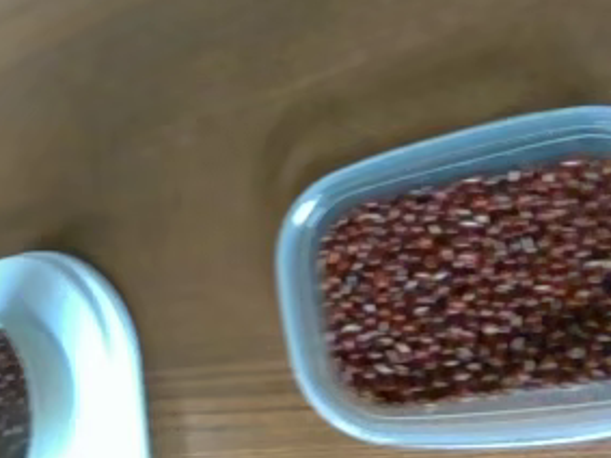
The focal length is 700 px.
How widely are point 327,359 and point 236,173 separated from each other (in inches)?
5.55

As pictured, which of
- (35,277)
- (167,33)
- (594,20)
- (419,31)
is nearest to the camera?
(594,20)

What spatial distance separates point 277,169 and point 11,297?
0.601 feet

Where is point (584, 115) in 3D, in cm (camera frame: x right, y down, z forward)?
(9.7, -4.0, 26.8)

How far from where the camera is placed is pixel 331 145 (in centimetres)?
38.7

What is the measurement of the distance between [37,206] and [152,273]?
109mm

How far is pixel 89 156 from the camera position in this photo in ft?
1.483

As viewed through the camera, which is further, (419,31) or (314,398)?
(419,31)

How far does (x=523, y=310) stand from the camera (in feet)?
0.994

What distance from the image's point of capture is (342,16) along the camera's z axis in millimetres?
392

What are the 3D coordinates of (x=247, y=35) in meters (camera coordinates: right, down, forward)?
(-0.036, -0.114, 0.414)

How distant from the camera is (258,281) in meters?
0.396

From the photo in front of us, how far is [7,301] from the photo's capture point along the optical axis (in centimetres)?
41.5

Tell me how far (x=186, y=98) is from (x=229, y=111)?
3.3 centimetres

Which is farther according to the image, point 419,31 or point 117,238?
point 117,238

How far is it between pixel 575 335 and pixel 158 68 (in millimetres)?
282

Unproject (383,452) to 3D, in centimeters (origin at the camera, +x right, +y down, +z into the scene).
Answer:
(3.7, 11.2, 36.1)

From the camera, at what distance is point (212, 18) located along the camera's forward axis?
42.5cm

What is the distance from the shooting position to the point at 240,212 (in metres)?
0.405

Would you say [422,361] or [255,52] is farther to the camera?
[255,52]

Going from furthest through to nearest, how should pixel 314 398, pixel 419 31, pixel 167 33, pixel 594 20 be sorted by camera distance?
pixel 167 33, pixel 419 31, pixel 594 20, pixel 314 398

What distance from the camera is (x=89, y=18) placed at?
0.463 m

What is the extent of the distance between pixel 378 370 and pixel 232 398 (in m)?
0.117
